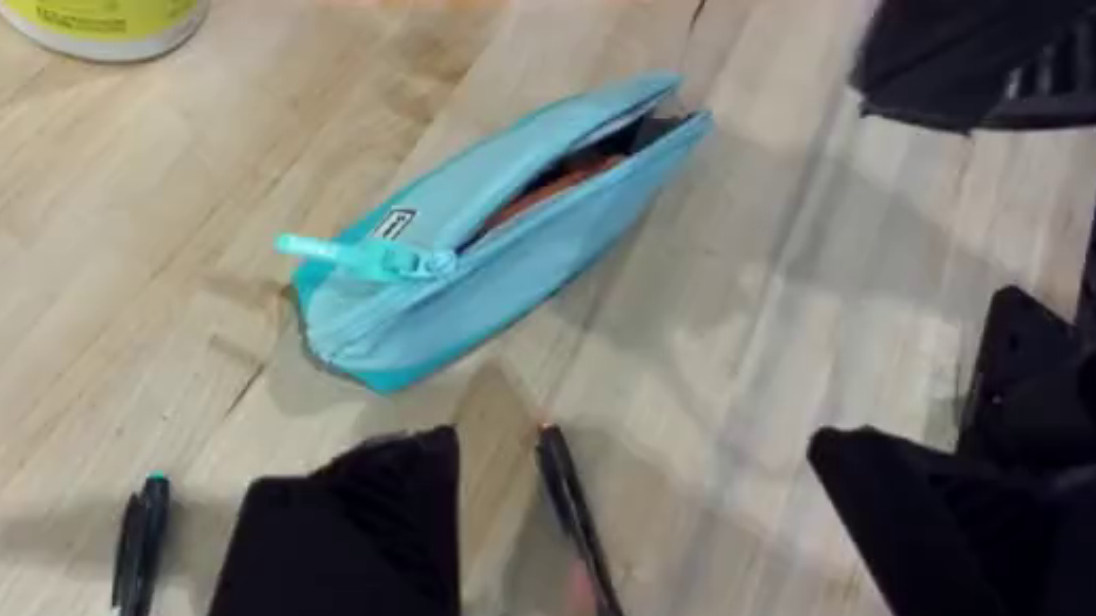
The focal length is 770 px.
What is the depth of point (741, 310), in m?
0.465
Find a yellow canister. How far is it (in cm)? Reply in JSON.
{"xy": [102, 30], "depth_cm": 36.5}
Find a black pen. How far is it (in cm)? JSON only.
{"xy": [144, 511], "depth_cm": 32.7}
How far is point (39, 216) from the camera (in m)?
0.357
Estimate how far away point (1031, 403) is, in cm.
45.4
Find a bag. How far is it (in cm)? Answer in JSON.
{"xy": [479, 240], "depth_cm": 31.6}
